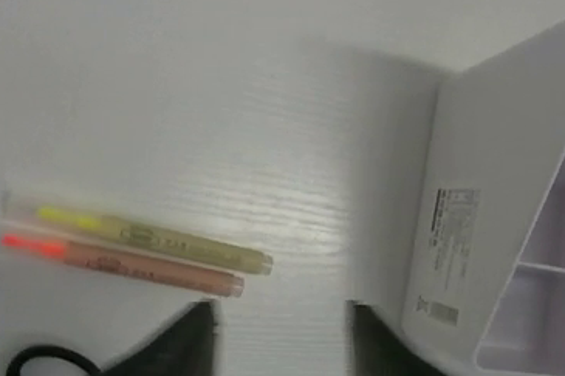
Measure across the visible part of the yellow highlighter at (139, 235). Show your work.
Actual size ≈ 12.2 cm
Endpoints: (4, 204), (271, 265)
Apparent size = sqrt((271 - 4)^2 + (265 - 204)^2) = 274 px
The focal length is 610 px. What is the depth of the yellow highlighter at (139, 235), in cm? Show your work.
Distance from the camera = focal length * actual size / apparent size = 610 * 12.2 / 274 = 27.2 cm
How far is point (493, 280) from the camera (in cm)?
24.3
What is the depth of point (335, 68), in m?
0.30
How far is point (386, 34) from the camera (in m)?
0.31
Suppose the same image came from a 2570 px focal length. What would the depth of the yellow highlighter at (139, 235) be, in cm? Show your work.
Distance from the camera = focal length * actual size / apparent size = 2570 * 12.2 / 274 = 114.4 cm
